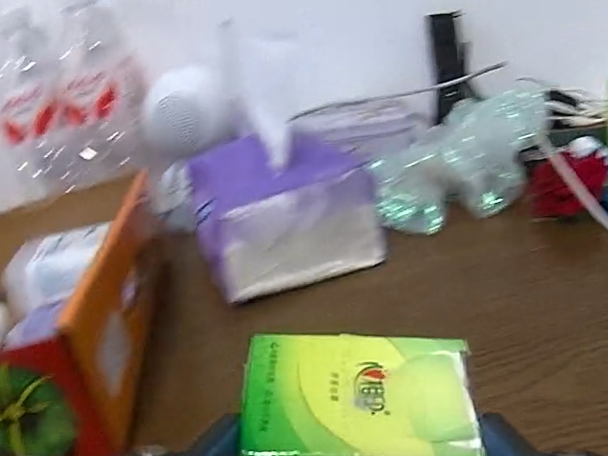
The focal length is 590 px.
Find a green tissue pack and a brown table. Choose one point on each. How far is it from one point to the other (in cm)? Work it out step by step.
Green tissue pack: pixel (358, 413), depth ≈ 13.3 cm
Brown table: pixel (598, 350), depth ≈ 25.4 cm
Offset across the image ≈ 11.0 cm
Depth offset = 25.4 − 13.3 = 12.1 cm
Distance = √(offset across the image² + depth offset²) = √(11.0² + 12.1²) = 16.4 cm
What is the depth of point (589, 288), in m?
0.299
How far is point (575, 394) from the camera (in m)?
0.232
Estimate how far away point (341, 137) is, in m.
0.436
